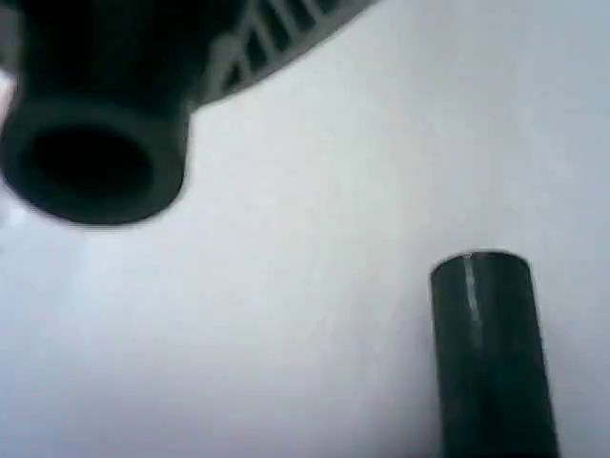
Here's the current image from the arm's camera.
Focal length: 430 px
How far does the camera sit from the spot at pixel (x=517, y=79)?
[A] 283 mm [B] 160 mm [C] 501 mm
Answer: [B] 160 mm
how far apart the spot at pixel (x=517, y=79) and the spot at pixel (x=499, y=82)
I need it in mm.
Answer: 6 mm
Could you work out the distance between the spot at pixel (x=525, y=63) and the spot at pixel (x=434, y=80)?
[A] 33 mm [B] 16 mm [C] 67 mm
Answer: [A] 33 mm
